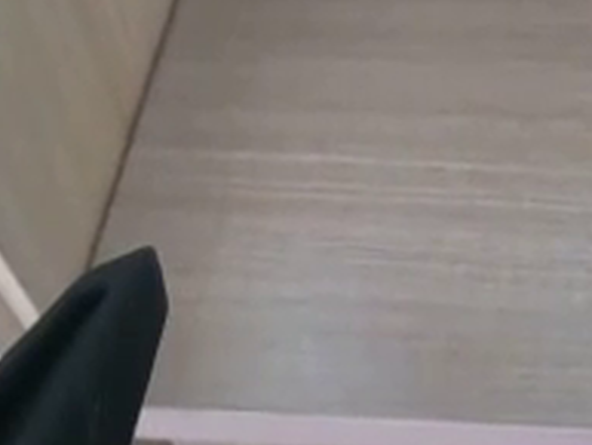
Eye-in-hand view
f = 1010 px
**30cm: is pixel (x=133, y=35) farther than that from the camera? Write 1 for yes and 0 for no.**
1

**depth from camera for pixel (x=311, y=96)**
In camera coordinates, pixel (x=311, y=96) has a depth of 47.6cm.

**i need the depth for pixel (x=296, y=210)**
In this image, the depth of pixel (x=296, y=210) is roughly 43.6cm.

